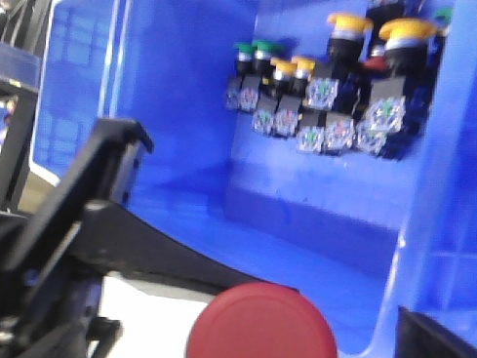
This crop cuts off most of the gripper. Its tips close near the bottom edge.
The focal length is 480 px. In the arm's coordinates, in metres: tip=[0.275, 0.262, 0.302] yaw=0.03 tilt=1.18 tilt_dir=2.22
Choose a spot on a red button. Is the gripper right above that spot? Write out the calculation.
Red button: at (263, 355)
Spot straight below the gripper: (240, 353)
Error right in the picture ≈ 0.005 m
Error up in the picture ≈ -0.001 m
Picture right, in the arm's axes = (cos(yaw), sin(yaw)) = (cos(0.03), sin(0.03)) = (1.000, 0.030)
Picture up, in the arm's axes = (-sin(yaw), cos(yaw)) = (-0.030, 1.000)
Move = error right × picture right + error up × picture up = 0.005 × (1.000, 0.030) + (-0.001) × (-0.030, 1.000) = (0.005, -0.001) m
New position = tip + move = (0.275, 0.262) + (0.005, -0.001) = (0.280, 0.261) m
Distance to move = √(0.005² + (-0.001)²) = 0.005 m
Lined up (within 0.02 m)? 0.005 < 0.02, so yes
